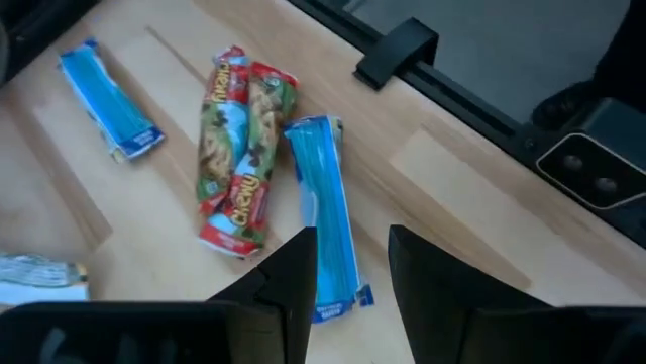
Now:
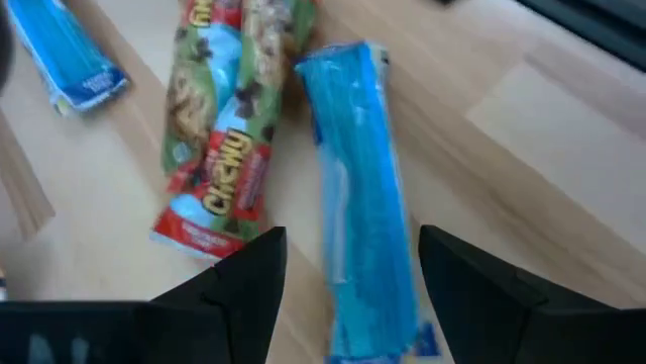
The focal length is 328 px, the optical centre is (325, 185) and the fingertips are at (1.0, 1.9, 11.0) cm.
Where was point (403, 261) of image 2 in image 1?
[348, 248]
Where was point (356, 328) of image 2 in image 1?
[324, 286]
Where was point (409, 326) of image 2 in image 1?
[354, 285]
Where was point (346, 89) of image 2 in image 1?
[315, 146]
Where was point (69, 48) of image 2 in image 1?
[122, 114]
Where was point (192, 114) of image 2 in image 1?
[219, 163]
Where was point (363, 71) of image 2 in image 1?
[325, 135]
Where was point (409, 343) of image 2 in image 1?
[355, 296]
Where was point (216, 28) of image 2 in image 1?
[229, 104]
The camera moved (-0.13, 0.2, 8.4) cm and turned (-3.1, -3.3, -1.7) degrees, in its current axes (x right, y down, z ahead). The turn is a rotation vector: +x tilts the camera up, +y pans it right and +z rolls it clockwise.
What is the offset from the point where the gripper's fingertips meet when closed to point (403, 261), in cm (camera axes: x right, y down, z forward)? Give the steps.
In image 1: (348, 248)
Lens distortion: small
Without the rotation = (348, 248) rotated by (3.1, 3.3, 1.7) degrees = (365, 231)
Disparity in x = 365 - 403 = -38 px
Pixels from centre = 365 - 325 = 40 px
Depth = (focal length · move right - pixels from centre · move ahead) / disparity = (328 · (-0.13) - 40 · 8.4) / (-38) = (-42.64 - 336) / (-38) = -378.64 / (-38) = 10.0 cm
Right of the camera = (x - centre x) · depth / focal length = (403 - 325) · 10.0 / 328 = 2.4 cm
Down from the camera = (y - centre y) · depth / focal length = (261 - 185) · 10.0 / 328 = 2.3 cm
Offset = (right, down, depth) - fingertips = (2.4, 2.3, 10.0) - (1.0, 1.9, 11.0) = (1.4, 0.4, -1.0) cm
If I closed now, would that point be between the fingertips? yes
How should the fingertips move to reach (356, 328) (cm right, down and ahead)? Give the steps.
In image 1: (324, 286)
Lens distortion: small
Without the rotation = (324, 286) rotated by (3.1, 3.3, 1.7) degrees = (340, 267)
Disparity in y = 267 - 328 = -61 px
Pixels from centre = 267 - 185 = 82 px
Depth = (focal length · move down - pixels from centre · move ahead) / disparity = (328 · 0.2 - 82 · 8.4) / (-61) = (65.6 - 688.8) / (-61) = -623.2 / (-61) = 10.2 cm
Right of the camera = (x - centre x) · depth / focal length = (356 - 325) · 10.2 / 328 = 1.0 cm
Down from the camera = (y - centre y) · depth / focal length = (328 - 185) · 10.2 / 328 = 4.4 cm
Offset = (right, down, depth) - fingertips = (1.0, 4.4, 10.2) - (1.0, 1.9, 11.0) = (0.0, 2.5, -0.8) cm
If I closed now, would that point be between the fingertips? no
